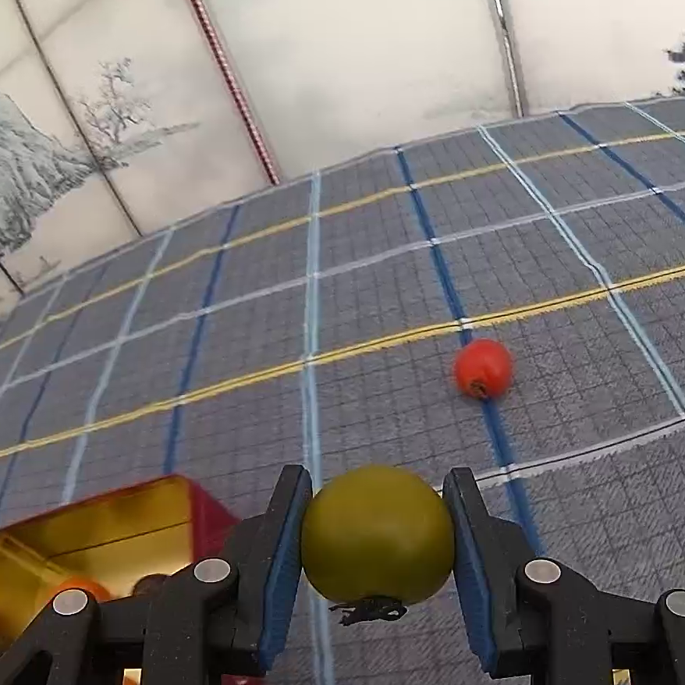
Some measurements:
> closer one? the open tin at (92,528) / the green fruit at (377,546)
green fruit
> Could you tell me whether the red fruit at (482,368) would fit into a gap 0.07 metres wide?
Yes
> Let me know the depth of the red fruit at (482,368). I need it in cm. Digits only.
25
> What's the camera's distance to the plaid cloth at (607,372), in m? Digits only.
0.25
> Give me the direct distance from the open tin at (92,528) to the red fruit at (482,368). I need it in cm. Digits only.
25
